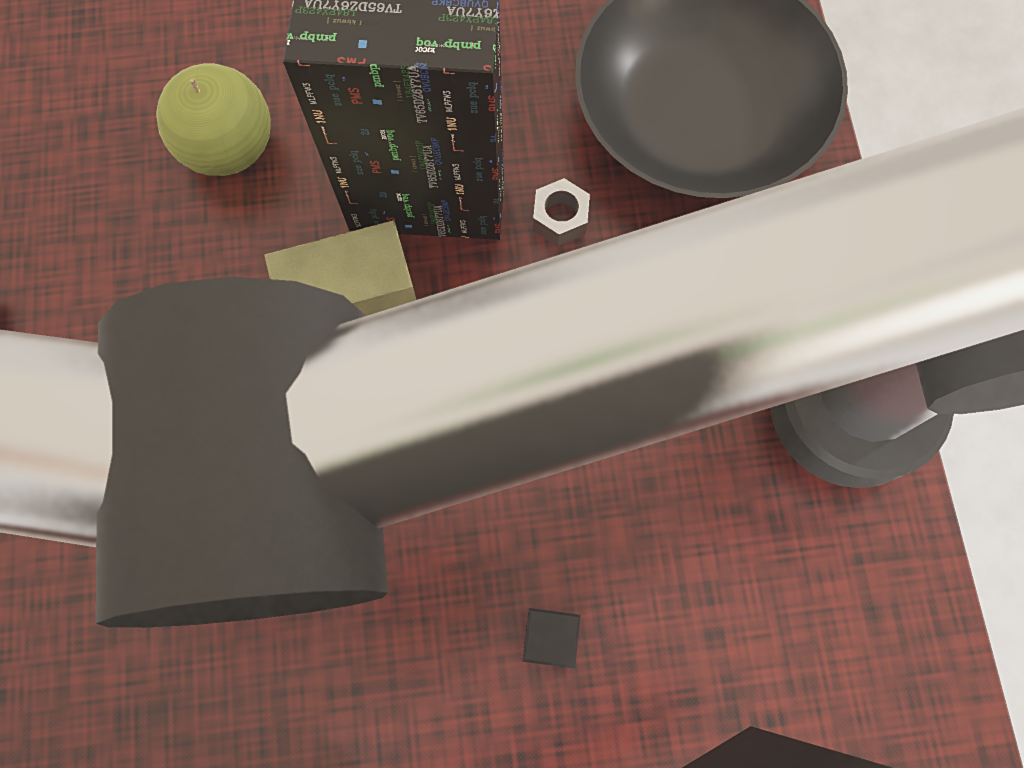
Operator: Which of the bowl @ 712,91 and the block @ 551,638 is the camera farther from?
Robot: the bowl
Operator: Which of the box @ 404,110 and the nut @ 565,197 is the camera farther from?
Robot: the nut
Operator: Which of the spot at 476,14 and the spot at 589,320 is the camera farther from?
Robot: the spot at 476,14
Operator: Which of the spot at 385,154 and the spot at 249,552 is the camera farther from?
Robot: the spot at 385,154
